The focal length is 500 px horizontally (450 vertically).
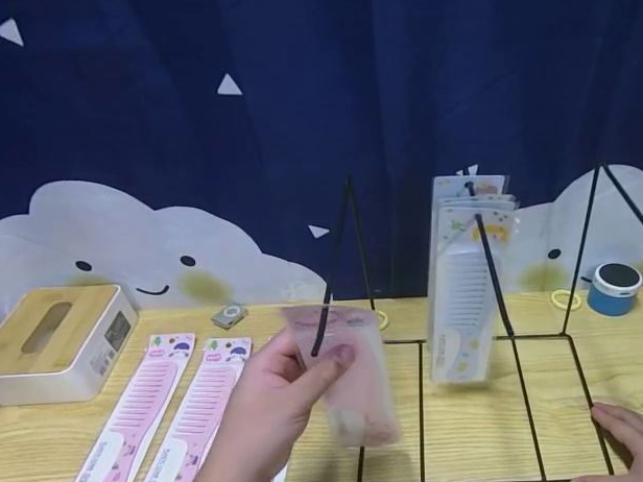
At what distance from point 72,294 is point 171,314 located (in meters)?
0.116

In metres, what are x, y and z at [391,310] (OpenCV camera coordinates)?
(0.095, 0.105, 0.680)

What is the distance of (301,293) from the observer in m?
0.720

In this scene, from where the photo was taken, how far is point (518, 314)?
63.5cm

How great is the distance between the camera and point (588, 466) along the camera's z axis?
43.6 cm

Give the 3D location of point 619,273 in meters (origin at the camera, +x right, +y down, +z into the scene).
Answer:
(0.377, 0.042, 0.577)

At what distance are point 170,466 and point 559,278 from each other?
53.1 cm

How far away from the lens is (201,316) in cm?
73.7

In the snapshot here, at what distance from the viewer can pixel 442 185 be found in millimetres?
415

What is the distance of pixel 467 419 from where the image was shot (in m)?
0.518

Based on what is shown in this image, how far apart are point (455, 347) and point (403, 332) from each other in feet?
0.538

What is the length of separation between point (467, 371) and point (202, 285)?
0.386 metres

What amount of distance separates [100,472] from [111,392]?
0.385ft

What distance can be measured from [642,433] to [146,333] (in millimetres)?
619

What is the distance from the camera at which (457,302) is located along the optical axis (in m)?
0.441

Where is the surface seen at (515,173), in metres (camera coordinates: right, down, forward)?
(0.217, -0.087, 0.548)

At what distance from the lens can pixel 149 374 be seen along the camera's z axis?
65.2cm

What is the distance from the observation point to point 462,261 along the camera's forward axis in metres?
0.406
